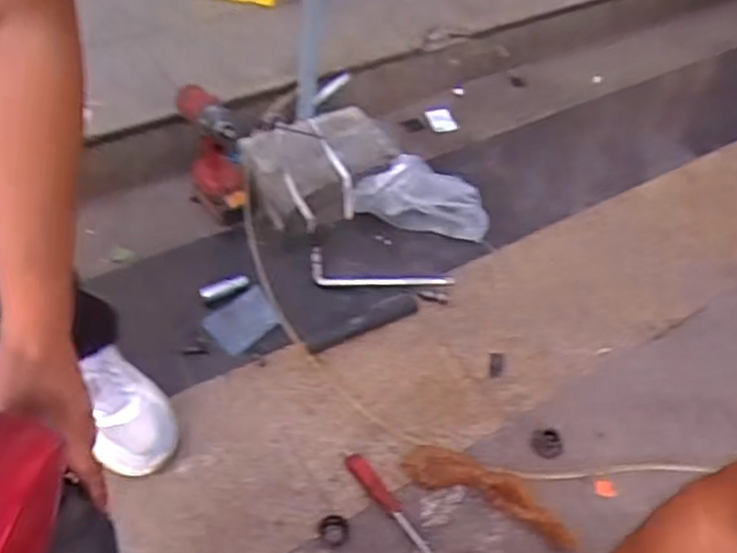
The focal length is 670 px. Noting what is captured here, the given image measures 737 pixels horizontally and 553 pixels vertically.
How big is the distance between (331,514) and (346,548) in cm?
5.1

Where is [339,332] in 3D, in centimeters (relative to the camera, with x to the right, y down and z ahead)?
(-4.6, 8.9, 106.1)

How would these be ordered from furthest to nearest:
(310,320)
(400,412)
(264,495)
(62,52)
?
1. (310,320)
2. (400,412)
3. (264,495)
4. (62,52)

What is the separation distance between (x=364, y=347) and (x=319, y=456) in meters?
0.20

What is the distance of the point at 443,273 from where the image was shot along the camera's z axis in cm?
118.6

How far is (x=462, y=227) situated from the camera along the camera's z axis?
125.2 cm

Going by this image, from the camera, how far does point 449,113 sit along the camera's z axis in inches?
60.47

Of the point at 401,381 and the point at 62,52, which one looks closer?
the point at 62,52

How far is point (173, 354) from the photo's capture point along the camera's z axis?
102.2 centimetres

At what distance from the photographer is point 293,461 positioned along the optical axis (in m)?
0.94

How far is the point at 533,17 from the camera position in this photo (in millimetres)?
1571

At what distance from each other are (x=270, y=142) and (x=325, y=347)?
39.8cm

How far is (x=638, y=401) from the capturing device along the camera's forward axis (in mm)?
1029

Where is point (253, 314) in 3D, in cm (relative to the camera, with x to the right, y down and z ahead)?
(-19.0, 6.2, 109.7)

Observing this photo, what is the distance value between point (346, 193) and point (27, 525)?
81.0cm

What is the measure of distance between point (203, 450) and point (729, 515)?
26.61 inches

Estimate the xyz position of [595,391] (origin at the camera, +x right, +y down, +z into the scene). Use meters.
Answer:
(0.352, 0.179, 1.034)

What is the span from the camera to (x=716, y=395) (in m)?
1.04

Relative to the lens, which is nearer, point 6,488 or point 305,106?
point 6,488

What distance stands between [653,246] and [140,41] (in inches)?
41.56

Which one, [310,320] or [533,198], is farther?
[533,198]

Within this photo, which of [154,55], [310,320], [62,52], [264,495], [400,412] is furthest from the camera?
[154,55]

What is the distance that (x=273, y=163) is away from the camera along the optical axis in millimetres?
1171
